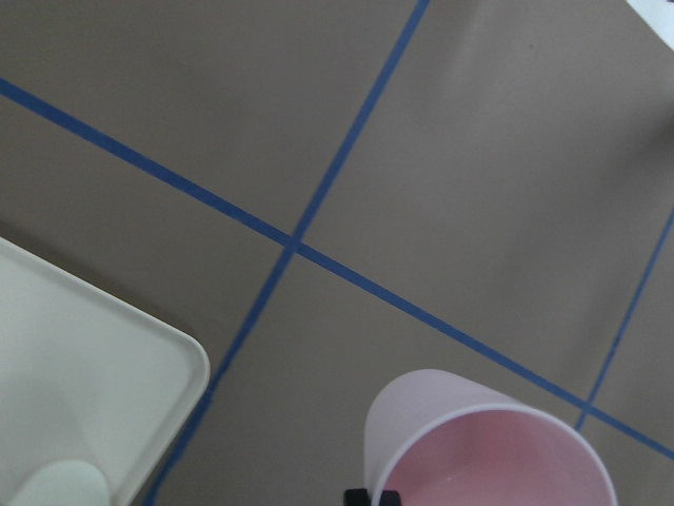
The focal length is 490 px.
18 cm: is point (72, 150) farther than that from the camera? Yes.
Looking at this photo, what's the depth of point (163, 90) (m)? 0.363 m.
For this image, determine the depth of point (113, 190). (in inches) 14.0 in.
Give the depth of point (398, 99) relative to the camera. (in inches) 17.1 in.
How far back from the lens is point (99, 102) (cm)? 34.9 cm.
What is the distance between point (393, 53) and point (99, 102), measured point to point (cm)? 24.2 cm.
